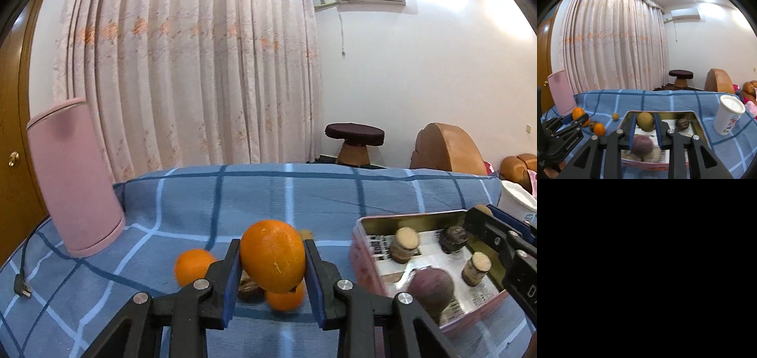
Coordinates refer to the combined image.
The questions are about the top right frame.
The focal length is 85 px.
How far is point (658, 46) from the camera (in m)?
1.848
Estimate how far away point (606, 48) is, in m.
1.002
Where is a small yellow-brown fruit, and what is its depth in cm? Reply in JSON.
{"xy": [615, 116], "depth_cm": 26.9}
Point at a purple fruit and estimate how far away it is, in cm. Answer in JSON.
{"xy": [642, 144], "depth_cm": 13.7}
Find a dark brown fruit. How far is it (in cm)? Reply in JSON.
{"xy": [682, 122], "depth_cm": 20.2}
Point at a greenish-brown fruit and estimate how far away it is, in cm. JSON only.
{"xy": [645, 121], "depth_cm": 10.3}
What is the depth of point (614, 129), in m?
0.235
